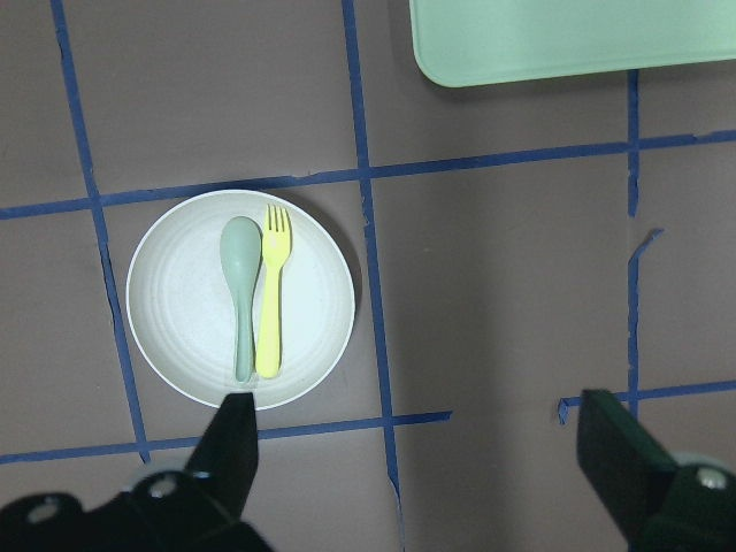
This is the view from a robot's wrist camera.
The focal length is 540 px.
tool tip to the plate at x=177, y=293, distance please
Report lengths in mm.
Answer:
393
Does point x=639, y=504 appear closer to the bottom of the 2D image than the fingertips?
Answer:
yes
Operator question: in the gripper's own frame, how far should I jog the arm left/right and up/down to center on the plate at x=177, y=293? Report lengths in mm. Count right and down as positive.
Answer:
(-204, 49)
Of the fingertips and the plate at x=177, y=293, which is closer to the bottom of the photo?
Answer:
the fingertips
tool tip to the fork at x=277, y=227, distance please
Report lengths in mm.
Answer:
347
